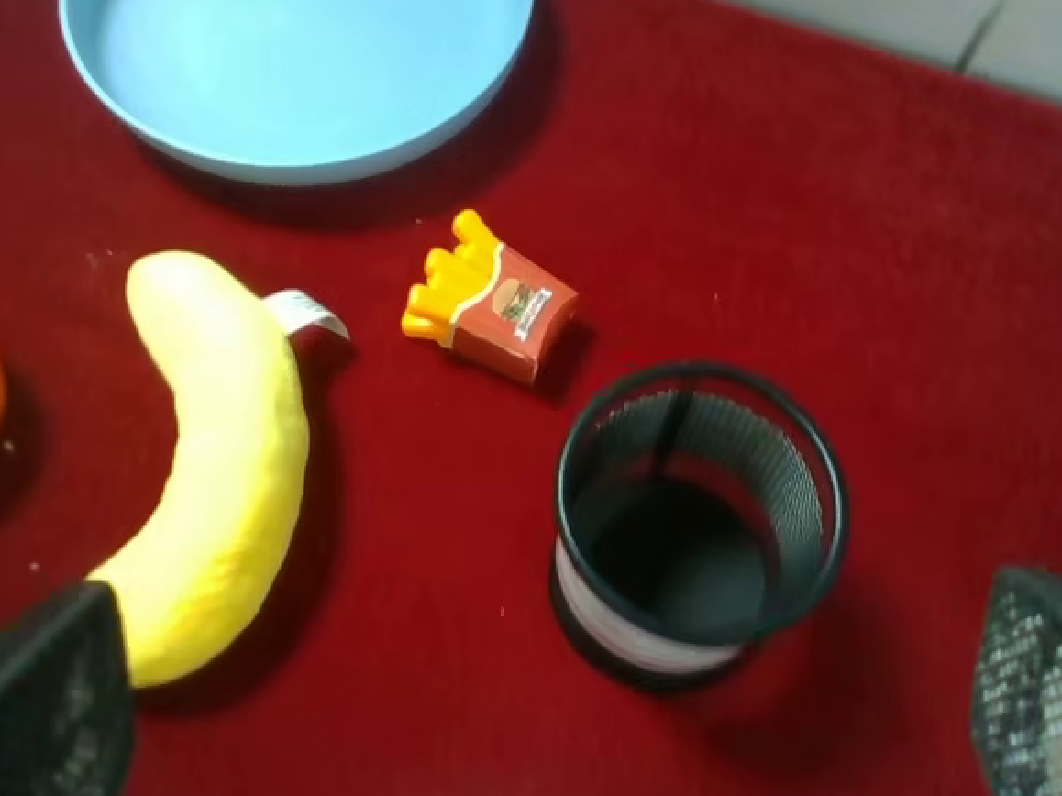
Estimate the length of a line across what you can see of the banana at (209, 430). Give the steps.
True size ≈ 15.3 cm
Edge pixels: (179, 677), (229, 273)
Apparent size = √((229 - 179)² + (677 - 273)²) = 407 px
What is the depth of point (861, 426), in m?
0.451
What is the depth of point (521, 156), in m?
0.507
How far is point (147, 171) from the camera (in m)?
0.495
